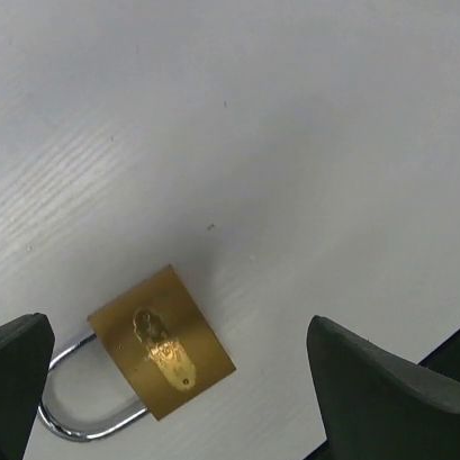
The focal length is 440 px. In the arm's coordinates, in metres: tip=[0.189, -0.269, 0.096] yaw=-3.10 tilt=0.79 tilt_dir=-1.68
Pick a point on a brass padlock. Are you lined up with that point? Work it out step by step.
Brass padlock: pixel (153, 331)
Where the gripper would land if it went straight down: (161, 290)
Gap right in the image ≈ -0.004 m
Gap up in the image ≈ -0.021 m
Image right, in the arm's axes = (cos(yaw), sin(yaw)) = (cos(-3.10), sin(-3.10)) = (-0.999, -0.042)
Image up, in the arm's axes = (-sin(yaw), cos(yaw)) = (0.042, -0.999)
Move = gap right * image right + gap up * image up = -0.004 * (-0.999, -0.042) + (-0.021) * (0.042, -0.999) = (0.003, 0.021) m
Goal = tip + move = (0.189, -0.269) + (0.003, 0.021) = (0.192, -0.248) m
Length of the move = sqrt(0.003^2 + 0.021^2) = 0.021 m
Lined up (within 0.02 m)? 0.021 >= 0.02, so no
